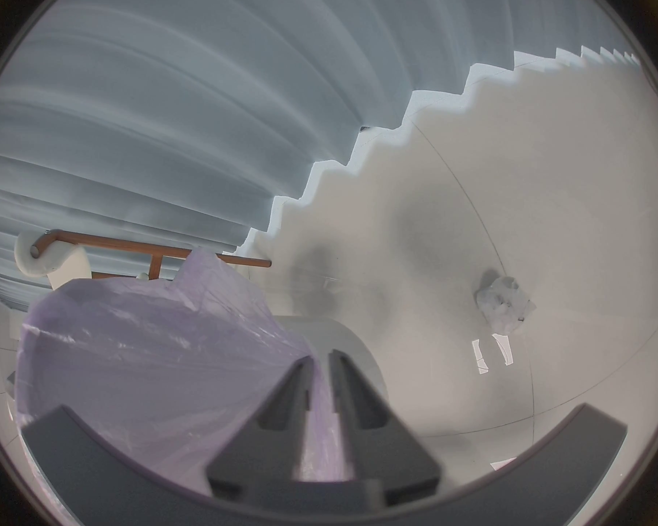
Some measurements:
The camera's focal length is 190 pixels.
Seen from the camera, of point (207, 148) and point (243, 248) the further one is point (243, 248).
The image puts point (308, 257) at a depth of 58.0 centimeters.
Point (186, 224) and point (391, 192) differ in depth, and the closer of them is point (391, 192).
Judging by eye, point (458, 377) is 30.2 centimeters from the camera.
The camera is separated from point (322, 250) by 54.8 centimeters.
